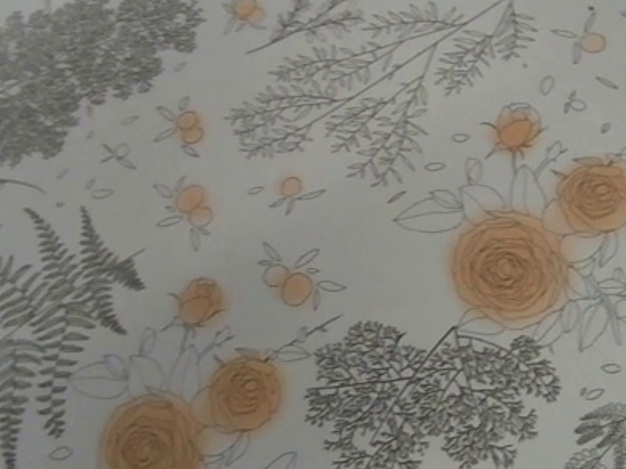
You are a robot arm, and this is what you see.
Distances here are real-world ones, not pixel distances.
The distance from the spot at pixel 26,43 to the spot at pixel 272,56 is 12.9 cm.
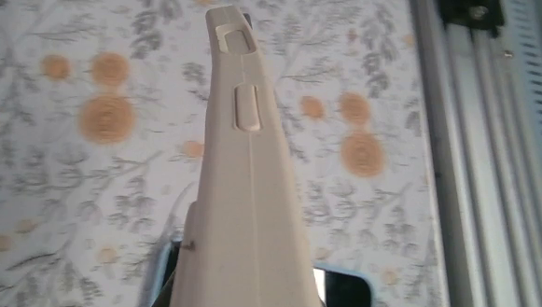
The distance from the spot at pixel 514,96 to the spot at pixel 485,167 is 8.9 cm.
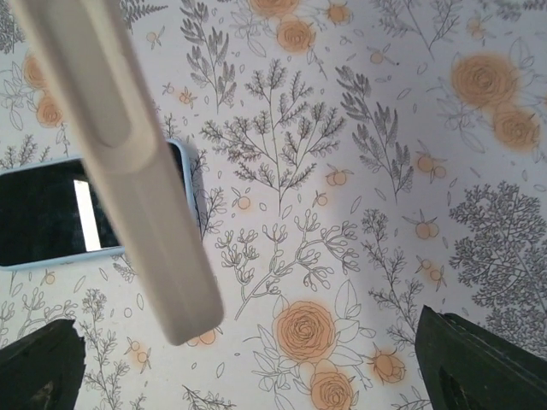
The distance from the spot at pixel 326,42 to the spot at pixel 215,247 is 17.8 cm.
